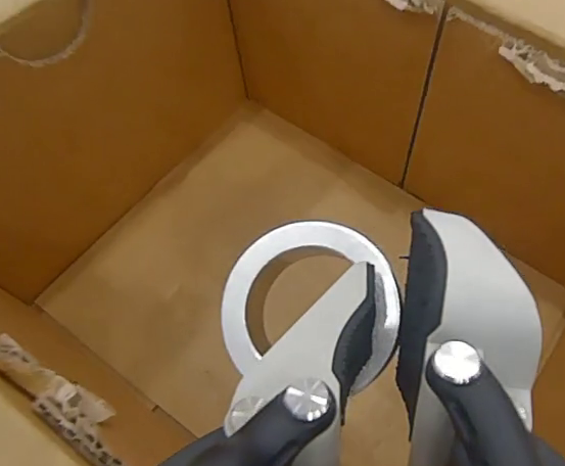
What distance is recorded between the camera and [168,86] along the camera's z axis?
0.323 meters

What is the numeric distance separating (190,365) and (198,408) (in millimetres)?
27

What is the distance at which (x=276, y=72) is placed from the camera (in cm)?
35.6

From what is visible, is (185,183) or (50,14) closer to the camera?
(50,14)

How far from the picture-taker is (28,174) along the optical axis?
279 mm

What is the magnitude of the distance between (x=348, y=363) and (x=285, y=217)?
24.9 centimetres

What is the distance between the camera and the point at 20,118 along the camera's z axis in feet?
0.845

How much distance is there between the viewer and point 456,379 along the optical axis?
7.7cm

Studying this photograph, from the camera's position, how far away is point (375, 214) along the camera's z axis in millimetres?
347

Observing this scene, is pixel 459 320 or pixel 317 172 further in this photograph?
pixel 317 172

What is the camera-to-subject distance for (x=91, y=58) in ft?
0.885

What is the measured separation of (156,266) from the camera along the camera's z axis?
34.1 centimetres

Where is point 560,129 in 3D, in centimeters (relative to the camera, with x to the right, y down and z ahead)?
(13.1, -5.1, 21.8)

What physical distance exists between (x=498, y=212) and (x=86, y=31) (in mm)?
246

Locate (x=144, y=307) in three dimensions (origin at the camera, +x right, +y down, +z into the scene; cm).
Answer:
(-8.9, 4.8, 32.7)

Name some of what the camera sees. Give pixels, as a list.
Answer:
- flat metal ring (234,308)

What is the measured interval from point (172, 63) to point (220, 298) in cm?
14.7

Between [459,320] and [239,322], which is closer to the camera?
[459,320]
